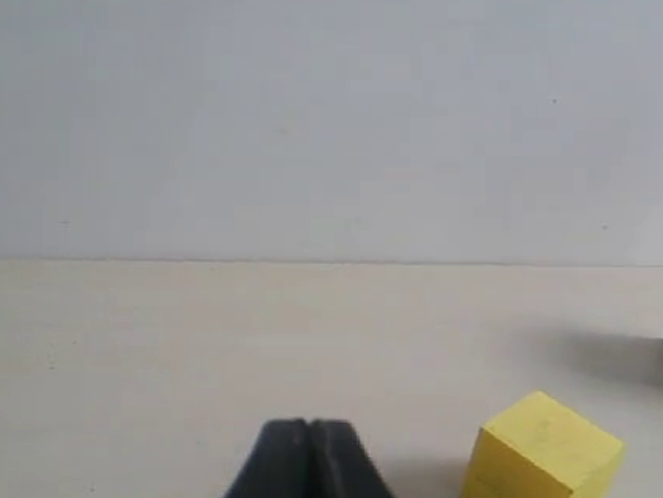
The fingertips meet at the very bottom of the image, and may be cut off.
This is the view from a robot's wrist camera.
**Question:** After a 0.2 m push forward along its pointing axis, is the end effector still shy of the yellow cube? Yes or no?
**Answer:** yes

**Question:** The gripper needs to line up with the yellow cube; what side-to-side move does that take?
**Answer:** right by 0.124 m

